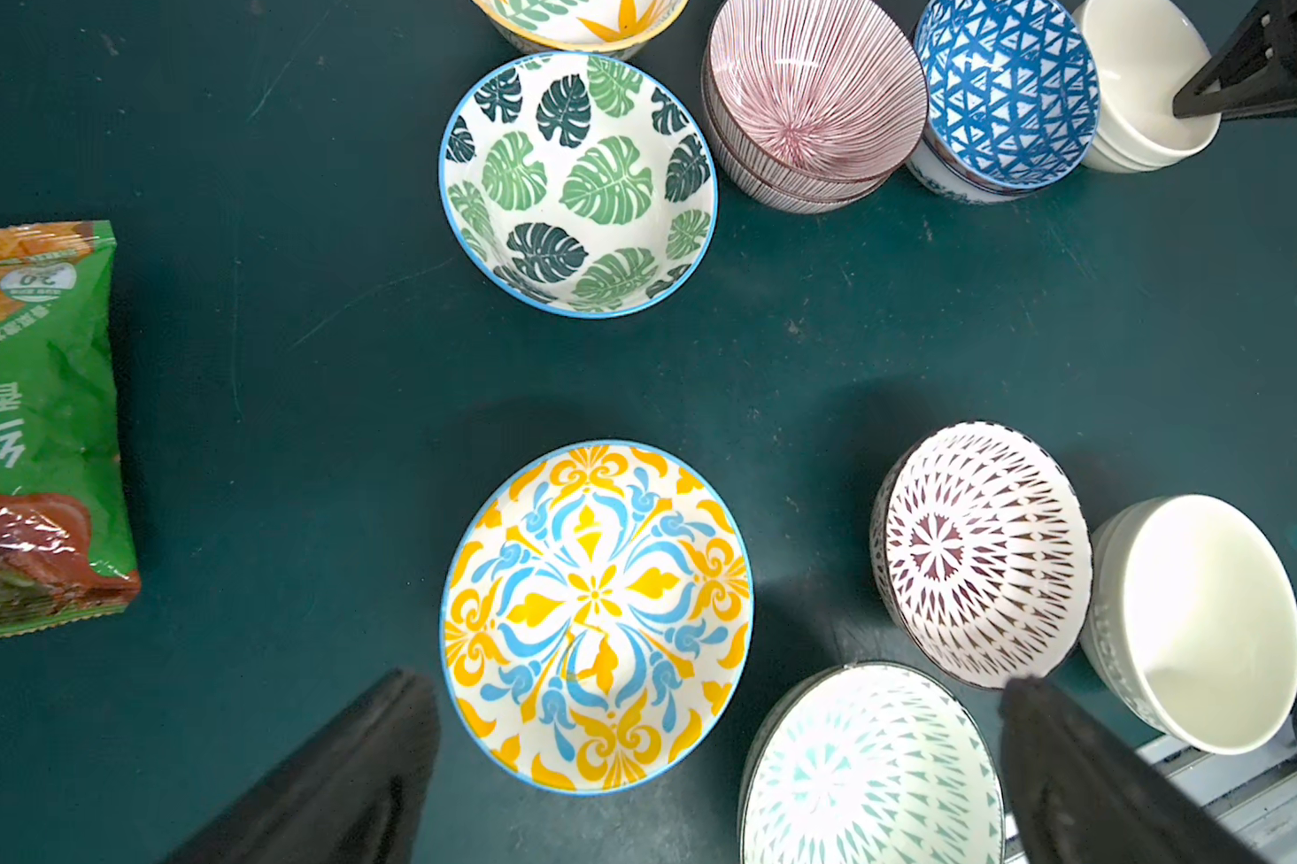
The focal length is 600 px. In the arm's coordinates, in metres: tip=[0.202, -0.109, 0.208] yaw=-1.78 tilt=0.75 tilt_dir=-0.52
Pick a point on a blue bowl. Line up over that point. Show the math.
Blue bowl: at (1003, 72)
Where the gripper would land: (607, 592)
Offset right in the picture ≈ 0.226 m
Offset up in the picture ≈ 0.278 m
Picture right, in the arm's axes = (cos(yaw), sin(yaw)) = (cos(-1.78), sin(-1.78)) = (-0.208, -0.978)
Picture up, in the arm's axes = (-sin(yaw), cos(yaw)) = (0.978, -0.208)
Move = offset right · picture right + offset up · picture up = 0.226 · (-0.208, -0.978) + 0.278 · (0.978, -0.208) = (0.225, -0.279) m
Goal = tip + move = (0.202, -0.109) + (0.225, -0.279) = (0.427, -0.388) m
Length of the move = √(0.225² + (-0.279)²) = 0.358 m
Already lined up (within 0.02 m)? 0.358 ≥ 0.02, so no
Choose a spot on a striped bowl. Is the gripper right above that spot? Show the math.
Striped bowl: at (813, 76)
Where the gripper would land: (607, 592)
Offset right in the picture ≈ 0.102 m
Offset up in the picture ≈ 0.254 m
Picture right, in the arm's axes = (cos(yaw), sin(yaw)) = (cos(-1.78), sin(-1.78)) = (-0.208, -0.978)
Picture up, in the arm's axes = (-sin(yaw), cos(yaw)) = (0.978, -0.208)
Move = offset right · picture right + offset up · picture up = 0.102 · (-0.208, -0.978) + 0.254 · (0.978, -0.208) = (0.227, -0.153) m
Goal = tip + move = (0.202, -0.109) + (0.227, -0.153) = (0.429, -0.262) m
Length of the move = √(0.227² + (-0.153)²) = 0.274 m
Lined up (within 0.02 m)? 0.274 ≥ 0.02, so no
